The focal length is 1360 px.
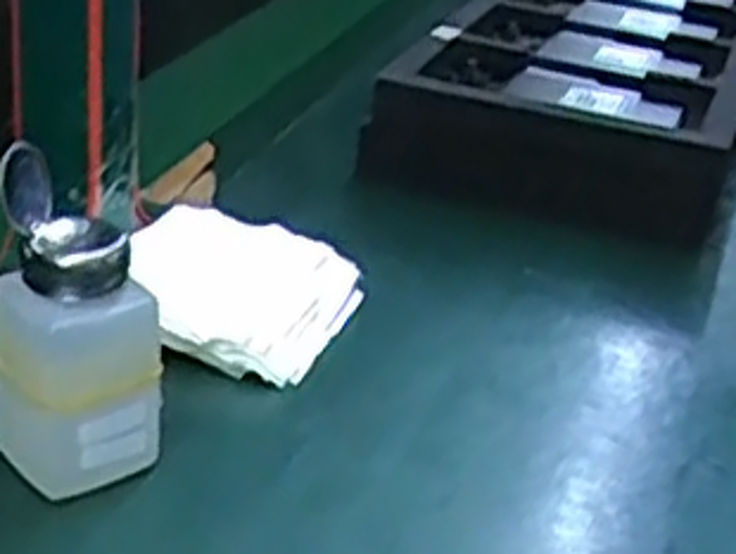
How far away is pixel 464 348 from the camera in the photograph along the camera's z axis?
65.5 centimetres

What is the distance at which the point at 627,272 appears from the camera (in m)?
0.767

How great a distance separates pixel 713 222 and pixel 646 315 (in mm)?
108

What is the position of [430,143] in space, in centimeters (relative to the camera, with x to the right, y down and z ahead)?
(3.8, -8.0, 81.3)

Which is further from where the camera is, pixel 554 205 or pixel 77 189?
pixel 554 205

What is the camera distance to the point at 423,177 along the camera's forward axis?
81.7 centimetres

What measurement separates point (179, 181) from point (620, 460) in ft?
1.180

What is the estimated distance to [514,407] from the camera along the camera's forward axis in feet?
2.011

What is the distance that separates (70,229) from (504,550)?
20.6 centimetres

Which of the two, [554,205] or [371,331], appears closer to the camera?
[371,331]

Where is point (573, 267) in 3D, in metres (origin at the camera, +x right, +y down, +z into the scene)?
(0.115, -0.005, 0.758)

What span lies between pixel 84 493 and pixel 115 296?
8.1 cm

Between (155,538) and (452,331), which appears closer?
(155,538)

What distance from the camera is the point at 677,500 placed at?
570 mm

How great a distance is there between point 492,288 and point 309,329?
125 millimetres

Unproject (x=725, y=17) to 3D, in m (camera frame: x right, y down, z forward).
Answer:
(0.265, -0.192, 0.998)

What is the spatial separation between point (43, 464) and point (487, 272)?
0.300 meters

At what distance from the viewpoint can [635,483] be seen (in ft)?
1.892

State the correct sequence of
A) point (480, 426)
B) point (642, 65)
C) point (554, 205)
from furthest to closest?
1. point (642, 65)
2. point (554, 205)
3. point (480, 426)

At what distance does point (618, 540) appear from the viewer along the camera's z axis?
54.3cm

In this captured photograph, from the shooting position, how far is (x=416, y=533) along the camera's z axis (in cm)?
53.0

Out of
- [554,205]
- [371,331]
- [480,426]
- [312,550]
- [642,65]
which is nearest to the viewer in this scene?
[312,550]

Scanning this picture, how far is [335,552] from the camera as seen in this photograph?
518 millimetres
